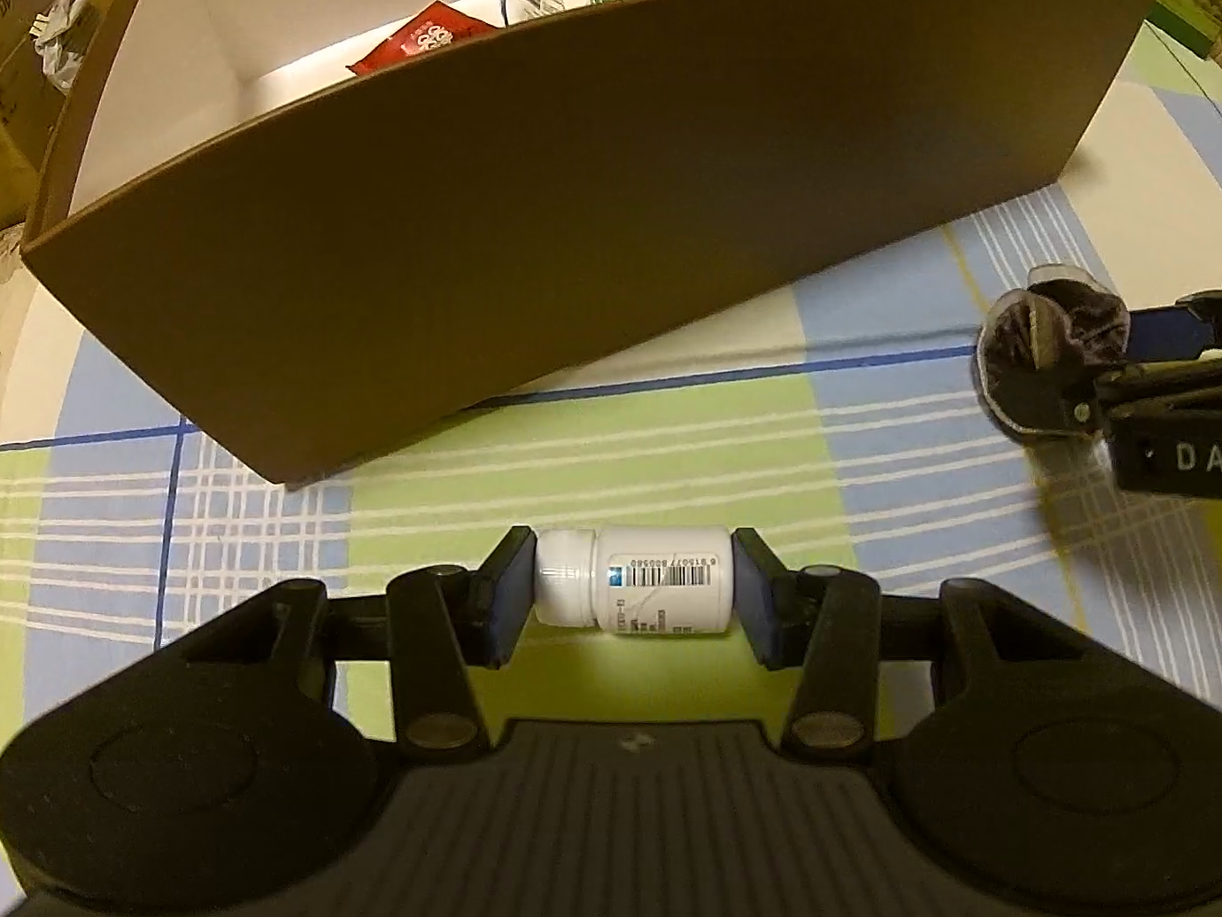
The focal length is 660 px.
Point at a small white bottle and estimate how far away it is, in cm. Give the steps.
Position in the image: (626, 580)
Edge pixels: (633, 526), (633, 633)
Apparent span = 633 - 526 = 107 px
True span ≈ 2.5 cm
Distance = focal length × true span / apparent span = 660 × 2.5 / 107 = 15.4 cm
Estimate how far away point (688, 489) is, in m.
0.19
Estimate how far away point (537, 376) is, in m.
0.20
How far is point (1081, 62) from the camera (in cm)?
17.2
